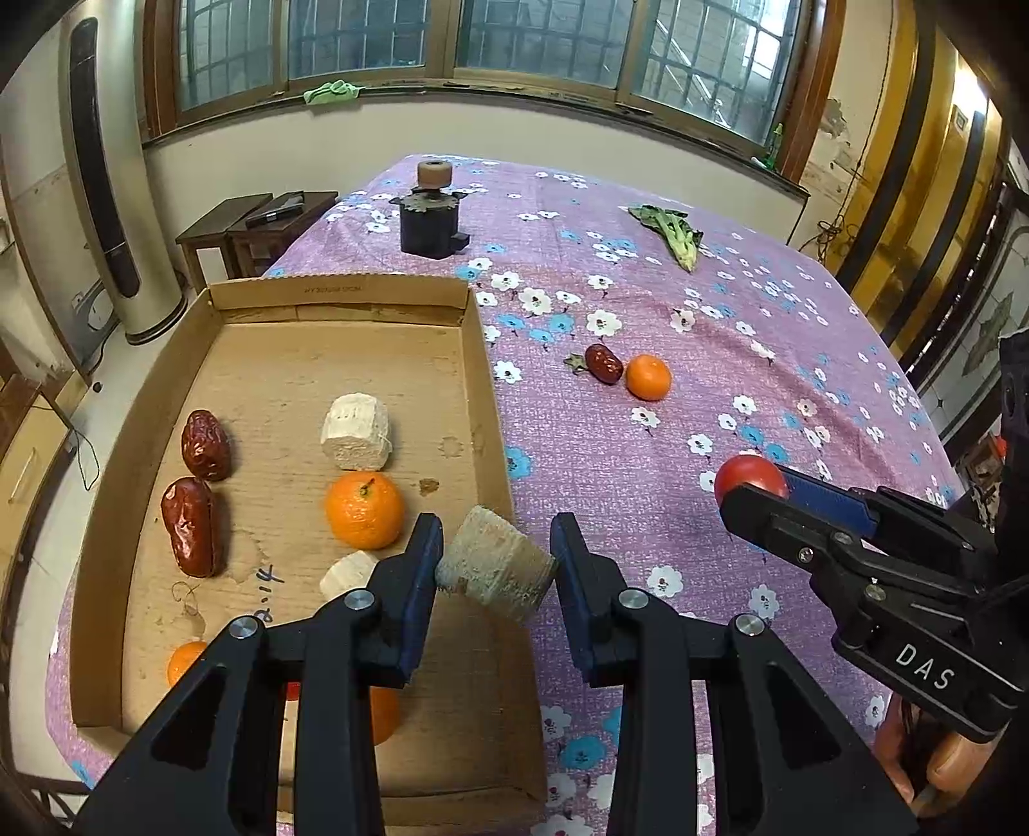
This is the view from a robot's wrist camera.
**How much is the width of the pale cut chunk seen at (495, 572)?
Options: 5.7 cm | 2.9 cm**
2.9 cm

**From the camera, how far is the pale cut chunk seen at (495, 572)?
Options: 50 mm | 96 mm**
96 mm

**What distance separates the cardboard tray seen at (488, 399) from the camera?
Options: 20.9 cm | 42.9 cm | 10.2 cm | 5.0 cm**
20.9 cm

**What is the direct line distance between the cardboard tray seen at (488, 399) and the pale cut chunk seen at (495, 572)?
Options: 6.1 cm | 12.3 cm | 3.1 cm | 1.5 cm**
12.3 cm

